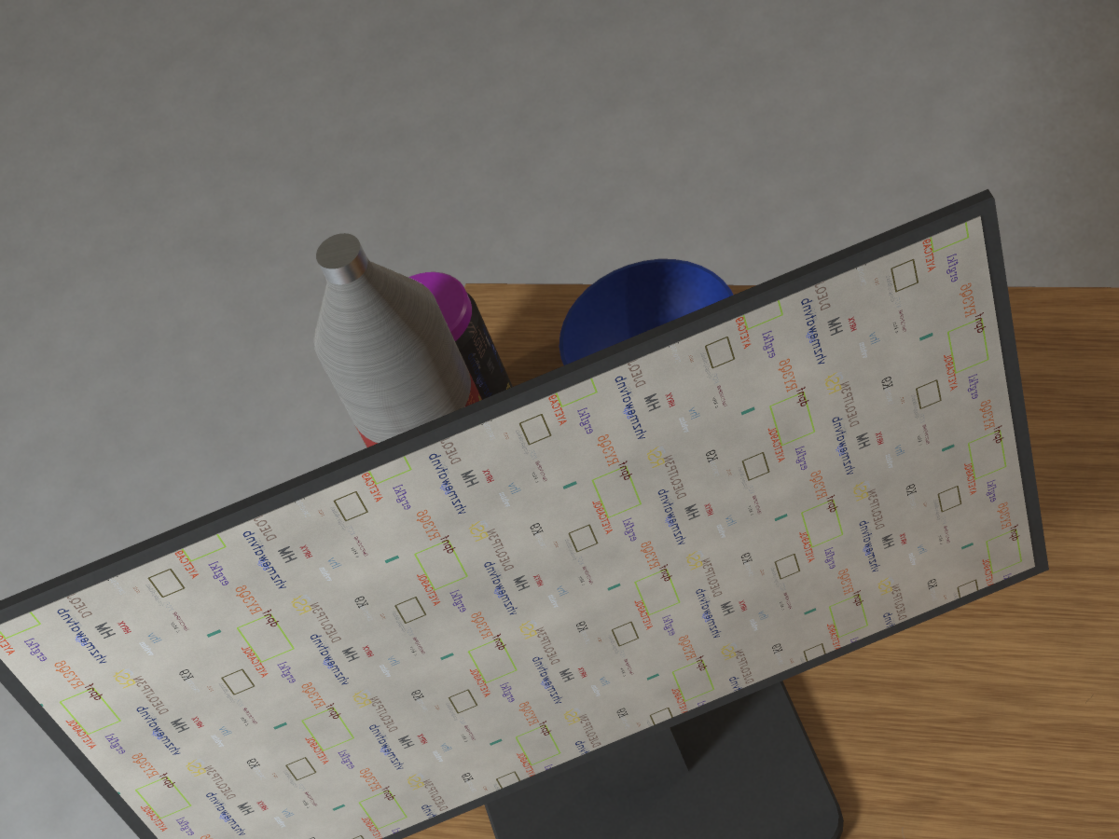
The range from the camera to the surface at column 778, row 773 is 1.5 m.
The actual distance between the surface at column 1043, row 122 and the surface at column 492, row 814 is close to 1.4 m.
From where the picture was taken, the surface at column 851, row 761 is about 1.5 m away.
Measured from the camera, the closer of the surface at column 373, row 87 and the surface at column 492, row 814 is the surface at column 492, row 814.
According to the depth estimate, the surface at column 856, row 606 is 1.4 m from the camera.
